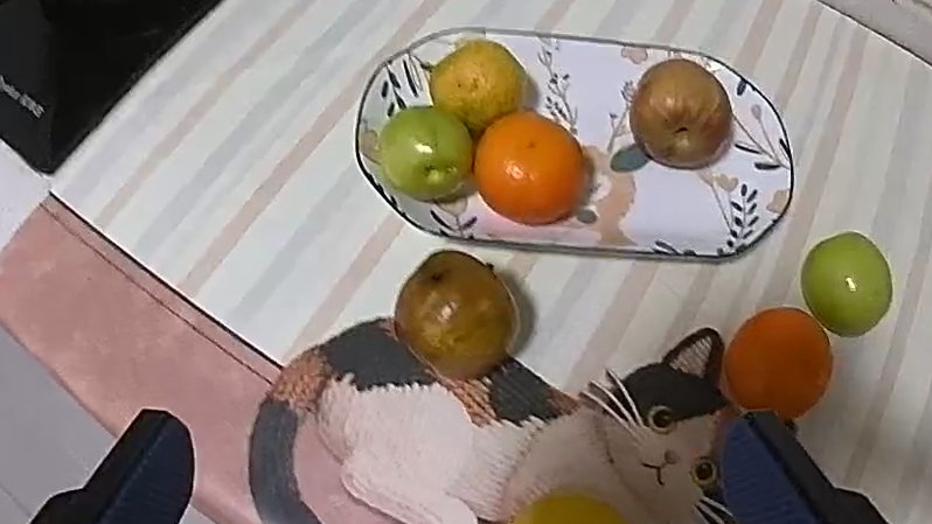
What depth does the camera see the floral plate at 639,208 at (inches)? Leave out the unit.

17

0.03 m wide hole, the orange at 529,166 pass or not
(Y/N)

N

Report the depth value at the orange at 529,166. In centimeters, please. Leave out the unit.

39

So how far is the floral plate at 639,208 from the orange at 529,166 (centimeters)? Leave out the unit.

9

